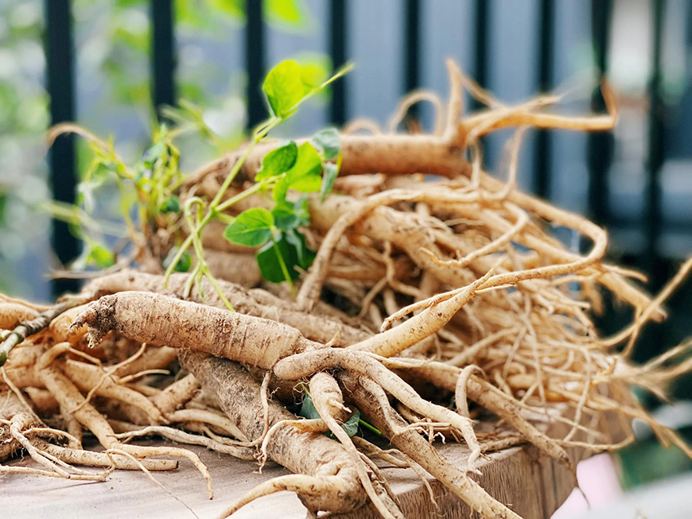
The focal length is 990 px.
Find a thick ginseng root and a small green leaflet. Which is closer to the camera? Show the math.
Thick ginseng root: pixel (237, 299), depth: about 44.4 cm
Small green leaflet: pixel (315, 415), depth: about 39.4 cm
Comparison: 39.4 < 44.4
Answer: small green leaflet
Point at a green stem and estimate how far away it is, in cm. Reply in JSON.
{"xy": [220, 195], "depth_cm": 45.7}
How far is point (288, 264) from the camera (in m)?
0.479
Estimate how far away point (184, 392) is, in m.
0.446
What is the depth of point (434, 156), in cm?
54.6
